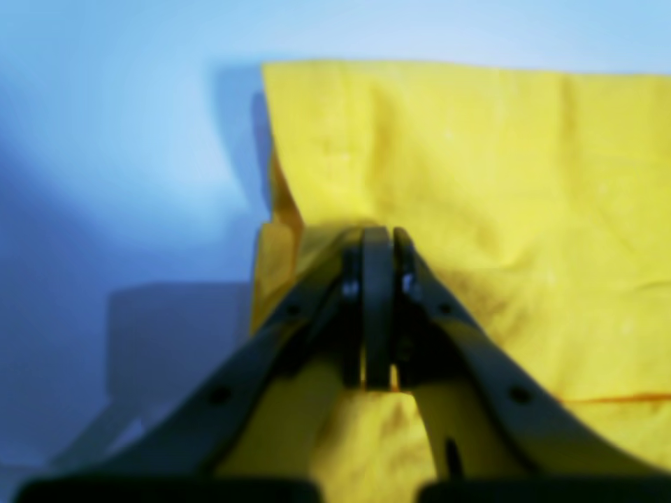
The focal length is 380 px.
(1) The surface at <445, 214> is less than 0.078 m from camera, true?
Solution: No
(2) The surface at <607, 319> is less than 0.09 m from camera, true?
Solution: No
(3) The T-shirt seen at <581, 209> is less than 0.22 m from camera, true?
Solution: Yes
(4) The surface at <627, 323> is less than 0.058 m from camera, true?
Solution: No
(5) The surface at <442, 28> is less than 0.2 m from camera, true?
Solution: Yes
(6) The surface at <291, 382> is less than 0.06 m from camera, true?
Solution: No
